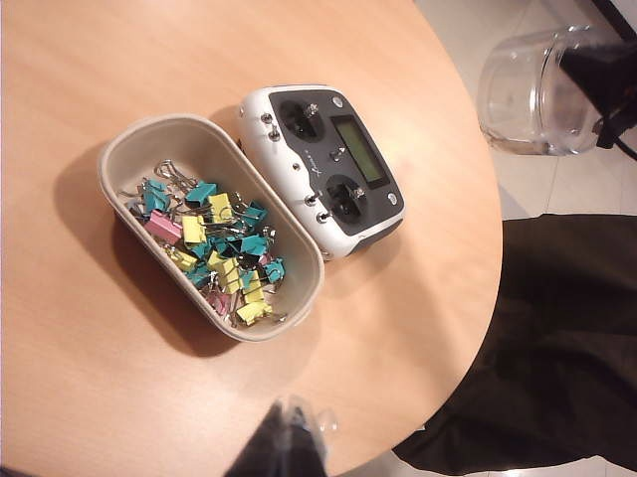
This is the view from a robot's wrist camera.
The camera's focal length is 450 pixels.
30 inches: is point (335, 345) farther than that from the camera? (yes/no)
No.
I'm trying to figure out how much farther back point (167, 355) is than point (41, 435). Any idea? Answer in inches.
2.3 inches.
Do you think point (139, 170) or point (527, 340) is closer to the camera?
Point (139, 170).
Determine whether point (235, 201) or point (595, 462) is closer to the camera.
Point (235, 201).
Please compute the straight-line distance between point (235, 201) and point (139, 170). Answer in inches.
3.1 inches.
